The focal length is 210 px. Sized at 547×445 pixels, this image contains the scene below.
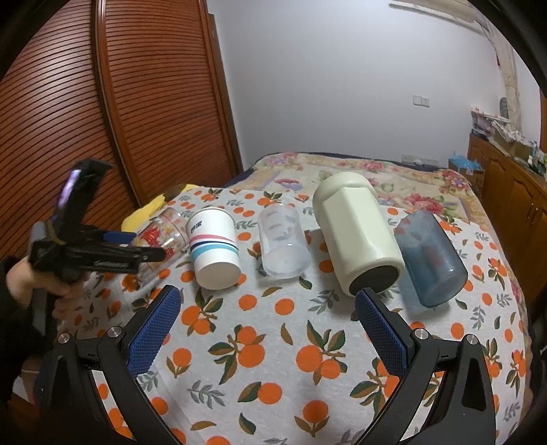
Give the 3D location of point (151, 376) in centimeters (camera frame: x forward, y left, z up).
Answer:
(15.2, 12.0, -15.4)

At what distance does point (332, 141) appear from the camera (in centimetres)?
193.0

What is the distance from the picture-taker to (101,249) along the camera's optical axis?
0.15 meters

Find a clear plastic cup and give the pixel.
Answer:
[282,243]

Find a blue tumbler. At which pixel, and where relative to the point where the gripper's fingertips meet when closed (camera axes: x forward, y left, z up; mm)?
(429, 257), offset (39, -165, 6)

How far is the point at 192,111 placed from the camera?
3.051ft

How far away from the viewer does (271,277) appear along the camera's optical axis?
0.823 feet

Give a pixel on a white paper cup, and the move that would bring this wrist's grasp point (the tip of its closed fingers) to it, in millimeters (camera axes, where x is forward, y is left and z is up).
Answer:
(215, 250), offset (93, 57, 11)

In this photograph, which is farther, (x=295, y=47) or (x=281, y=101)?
(x=281, y=101)

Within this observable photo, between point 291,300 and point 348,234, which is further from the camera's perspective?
point 291,300

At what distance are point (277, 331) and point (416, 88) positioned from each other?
2168 millimetres

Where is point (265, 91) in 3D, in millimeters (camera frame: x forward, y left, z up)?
(1852, 30, 1389)

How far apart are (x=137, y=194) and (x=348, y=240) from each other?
828 mm

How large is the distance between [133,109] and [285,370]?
36.97 inches

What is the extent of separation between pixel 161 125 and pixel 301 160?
83.5 centimetres

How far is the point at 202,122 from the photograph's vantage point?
101.5 centimetres

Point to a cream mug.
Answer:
(359, 236)

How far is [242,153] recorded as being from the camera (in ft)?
7.95

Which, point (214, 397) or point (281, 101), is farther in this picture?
point (281, 101)

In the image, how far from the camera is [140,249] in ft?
0.69

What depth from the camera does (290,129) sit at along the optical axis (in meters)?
2.02
